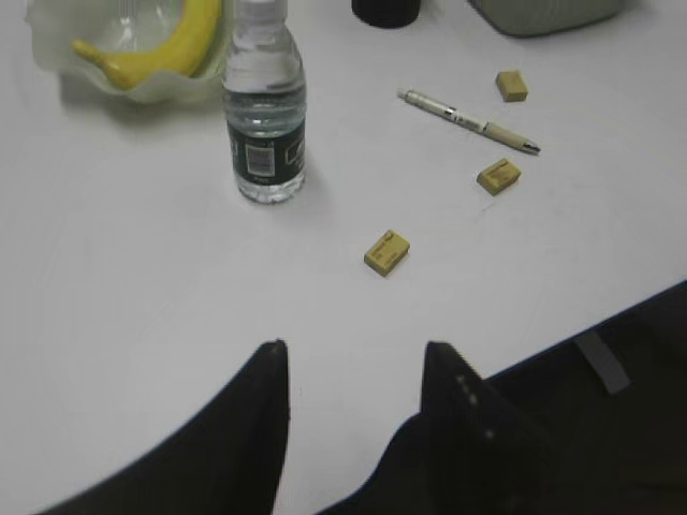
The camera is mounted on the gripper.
Query: Tell me how far into the scene the point at [256, 278] sits, measured from the camera.
1: 839 millimetres 2: 1774 millimetres 3: 396 millimetres 4: 3753 millimetres
Result: 3
Query: Out of the point at [42, 146] and the point at [369, 60], which one is the farther away?
1: the point at [369, 60] 2: the point at [42, 146]
Result: 1
Query: What distance separates the point at [643, 276] from the camera?
1: 253 millimetres 2: 705 millimetres 3: 151 millimetres 4: 422 millimetres
Result: 4
Query: nearer the camera? the point at [231, 187] or the point at [589, 79]
1: the point at [589, 79] 2: the point at [231, 187]
Result: 2
Query: I need the actual distance from the point at [369, 60] to the point at [643, 276], not the on-screen one.
1: 650 millimetres 2: 461 millimetres 3: 231 millimetres 4: 327 millimetres
Result: 4
Query: Find the distance between the point at [561, 58] and the camera.
1: 573 millimetres 2: 320 millimetres
Result: 1
Query: Estimate, in the real 3D scene, the distance from the point at [589, 79] to the point at [256, 278].
1: 409 millimetres 2: 891 millimetres
Result: 1
